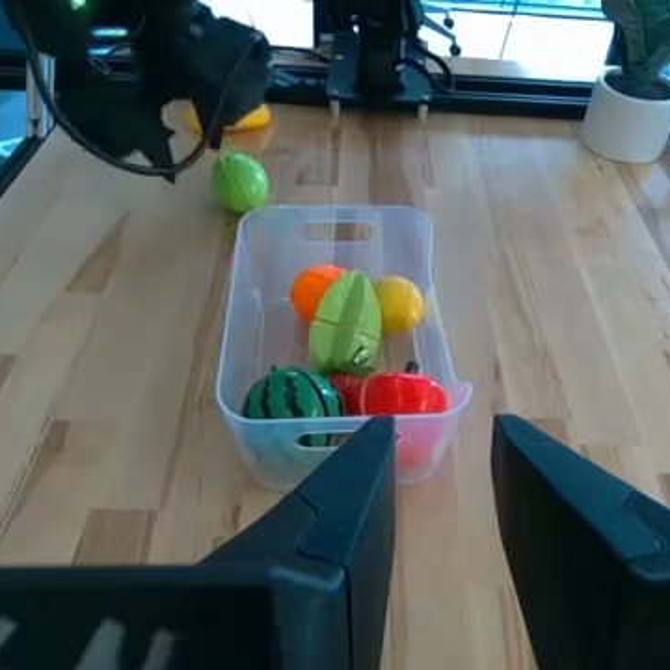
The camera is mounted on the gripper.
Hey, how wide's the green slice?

Approx. 4.3 centimetres.

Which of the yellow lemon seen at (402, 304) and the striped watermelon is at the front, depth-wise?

The striped watermelon.

